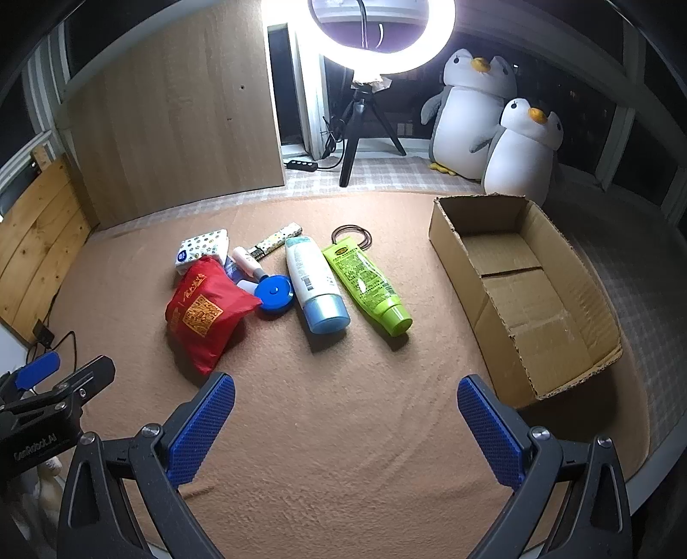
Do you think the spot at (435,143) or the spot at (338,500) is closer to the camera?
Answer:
spot at (338,500)
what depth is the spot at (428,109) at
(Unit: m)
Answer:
0.416
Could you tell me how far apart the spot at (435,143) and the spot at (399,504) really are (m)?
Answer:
0.569
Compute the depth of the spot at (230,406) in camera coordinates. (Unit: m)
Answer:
0.104
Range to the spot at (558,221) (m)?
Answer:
0.375
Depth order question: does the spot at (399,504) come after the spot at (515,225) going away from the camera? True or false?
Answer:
False.
